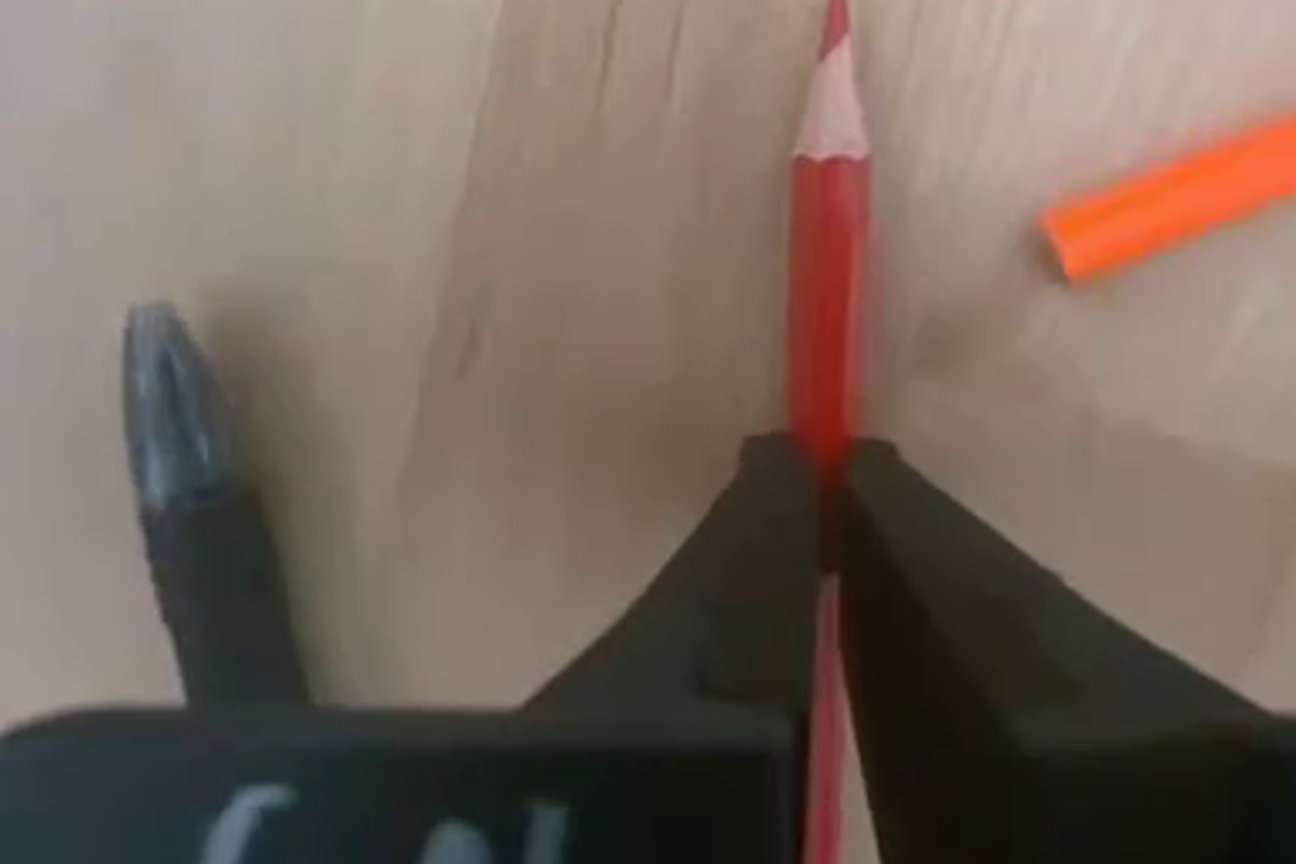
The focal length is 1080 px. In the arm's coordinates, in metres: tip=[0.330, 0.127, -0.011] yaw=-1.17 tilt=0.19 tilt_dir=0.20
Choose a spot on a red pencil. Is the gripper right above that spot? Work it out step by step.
Red pencil: pixel (825, 242)
Where the gripper would land: (818, 521)
Gap right in the image ≈ -0.001 m
Gap up in the image ≈ 0.029 m
Image right, in the arm's axes = (cos(yaw), sin(yaw)) = (cos(-1.17), sin(-1.17)) = (0.390, -0.921)
Image up, in the arm's axes = (-sin(yaw), cos(yaw)) = (0.921, 0.390)
Move = gap right × image right + gap up × image up = -0.001 × (0.390, -0.921) + 0.029 × (0.921, 0.390) = (0.026, 0.012) m
Goal = tip + move = (0.330, 0.127) + (0.026, 0.012) = (0.356, 0.139) m
Distance to move = √(0.026² + 0.012²) = 0.029 m
Lined up (within 0.02 m)? 0.029 ≥ 0.02, so no
